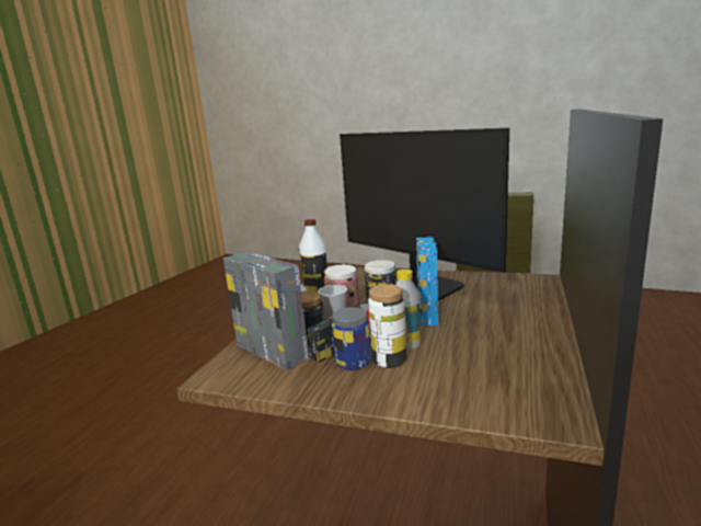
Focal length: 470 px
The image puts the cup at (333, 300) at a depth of 1084 millimetres.
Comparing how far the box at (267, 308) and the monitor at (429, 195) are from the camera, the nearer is the box.
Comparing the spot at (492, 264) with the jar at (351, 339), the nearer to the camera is the jar at (351, 339).
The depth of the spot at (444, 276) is 1368 millimetres.
